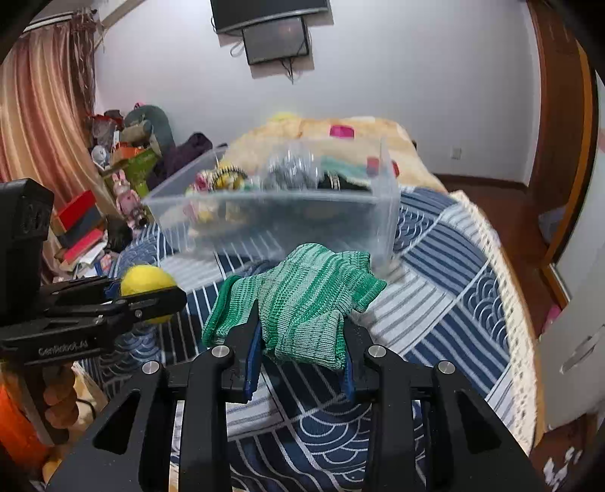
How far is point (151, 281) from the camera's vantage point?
0.455 feet

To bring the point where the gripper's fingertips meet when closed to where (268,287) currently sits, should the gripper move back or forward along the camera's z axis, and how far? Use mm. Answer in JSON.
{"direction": "back", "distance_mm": 31}

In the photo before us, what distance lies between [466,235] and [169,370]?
0.259 m

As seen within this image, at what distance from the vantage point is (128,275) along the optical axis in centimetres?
13.4

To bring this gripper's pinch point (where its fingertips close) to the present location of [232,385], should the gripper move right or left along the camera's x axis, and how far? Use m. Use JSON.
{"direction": "left", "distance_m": 0.021}

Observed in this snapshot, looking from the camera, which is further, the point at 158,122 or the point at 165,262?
the point at 158,122

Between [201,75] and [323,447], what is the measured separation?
1870mm

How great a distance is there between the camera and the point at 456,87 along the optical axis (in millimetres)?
1013

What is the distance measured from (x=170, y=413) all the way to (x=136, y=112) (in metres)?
2.100

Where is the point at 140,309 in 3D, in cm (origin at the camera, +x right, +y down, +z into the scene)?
(-9.8, 3.6, 12.0)

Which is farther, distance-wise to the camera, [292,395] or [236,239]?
[236,239]

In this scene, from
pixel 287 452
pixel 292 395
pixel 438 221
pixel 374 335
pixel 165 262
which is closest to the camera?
pixel 287 452

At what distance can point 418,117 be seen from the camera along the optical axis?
1.246 meters

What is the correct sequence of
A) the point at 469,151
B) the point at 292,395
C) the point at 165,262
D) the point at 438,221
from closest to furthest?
the point at 292,395 → the point at 438,221 → the point at 165,262 → the point at 469,151

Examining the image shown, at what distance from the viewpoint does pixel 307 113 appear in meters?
1.371

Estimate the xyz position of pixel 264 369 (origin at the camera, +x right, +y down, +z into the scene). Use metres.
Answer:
(-0.021, 0.078, 0.140)

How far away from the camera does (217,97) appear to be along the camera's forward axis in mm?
1320

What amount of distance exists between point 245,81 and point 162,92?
0.696 m

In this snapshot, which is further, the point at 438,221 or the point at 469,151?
the point at 469,151

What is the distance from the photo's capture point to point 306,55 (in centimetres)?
104.9

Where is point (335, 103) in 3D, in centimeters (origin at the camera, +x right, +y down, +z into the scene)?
(26.1, -96.8, 129.5)

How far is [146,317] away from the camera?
0.125 metres

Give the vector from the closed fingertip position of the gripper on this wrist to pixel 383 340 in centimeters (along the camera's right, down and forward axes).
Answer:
(5.9, 2.5, 1.6)

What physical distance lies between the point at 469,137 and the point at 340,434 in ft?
6.399

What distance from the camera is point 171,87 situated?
1251 mm

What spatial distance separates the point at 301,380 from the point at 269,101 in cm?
163.0

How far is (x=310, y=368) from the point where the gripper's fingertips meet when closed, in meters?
0.040
